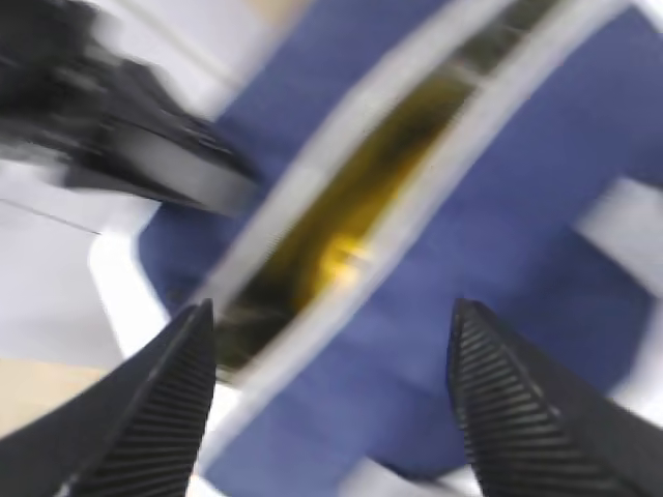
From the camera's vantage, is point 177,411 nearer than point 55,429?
No

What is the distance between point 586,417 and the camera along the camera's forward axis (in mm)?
73

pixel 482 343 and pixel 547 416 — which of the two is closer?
pixel 547 416

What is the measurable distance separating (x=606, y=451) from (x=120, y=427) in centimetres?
6.4

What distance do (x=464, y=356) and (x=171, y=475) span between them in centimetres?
6.1

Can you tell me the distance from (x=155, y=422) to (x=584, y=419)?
0.066m

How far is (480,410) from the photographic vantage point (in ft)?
0.326

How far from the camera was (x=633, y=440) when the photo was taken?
67 millimetres

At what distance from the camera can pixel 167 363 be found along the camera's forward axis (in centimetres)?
9.0

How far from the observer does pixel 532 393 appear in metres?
0.079

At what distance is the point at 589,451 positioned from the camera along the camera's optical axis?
0.210ft

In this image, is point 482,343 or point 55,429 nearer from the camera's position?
point 55,429

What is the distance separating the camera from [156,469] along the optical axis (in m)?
0.085

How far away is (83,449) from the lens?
0.214 feet

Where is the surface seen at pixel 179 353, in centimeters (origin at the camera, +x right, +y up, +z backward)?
(-2.9, -2.3, -9.5)

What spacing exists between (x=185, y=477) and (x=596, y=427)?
75mm

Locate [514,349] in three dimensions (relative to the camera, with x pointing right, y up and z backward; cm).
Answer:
(3.3, -2.2, -9.3)

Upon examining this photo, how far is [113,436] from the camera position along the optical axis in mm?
69

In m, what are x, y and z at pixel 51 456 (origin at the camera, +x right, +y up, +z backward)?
(-0.035, -0.028, -0.064)
